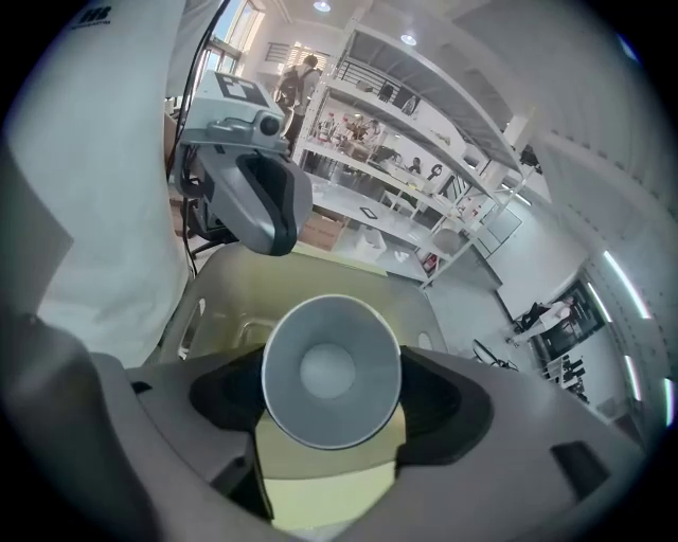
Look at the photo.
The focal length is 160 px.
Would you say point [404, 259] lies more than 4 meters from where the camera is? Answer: no
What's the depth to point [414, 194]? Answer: Point [414, 194] sits 1.20 meters from the camera.
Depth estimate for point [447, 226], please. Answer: The distance between the lens and point [447, 226] is 1.99 meters.
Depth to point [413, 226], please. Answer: The distance between the lens and point [413, 226] is 1.84 meters.
